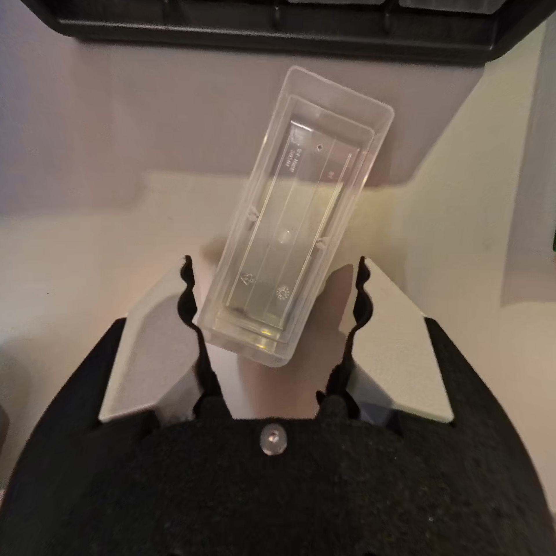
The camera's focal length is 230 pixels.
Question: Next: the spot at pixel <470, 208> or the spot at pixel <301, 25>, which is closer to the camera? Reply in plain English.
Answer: The spot at pixel <301, 25> is nearer.

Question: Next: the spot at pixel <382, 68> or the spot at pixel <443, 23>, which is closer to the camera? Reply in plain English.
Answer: The spot at pixel <443, 23> is nearer.

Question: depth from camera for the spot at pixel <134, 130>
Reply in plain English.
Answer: 15.3 centimetres from the camera.

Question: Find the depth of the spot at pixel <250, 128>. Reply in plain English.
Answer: Close to 15.3 centimetres.

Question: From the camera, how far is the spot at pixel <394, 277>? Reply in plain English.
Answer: 16.4 centimetres.

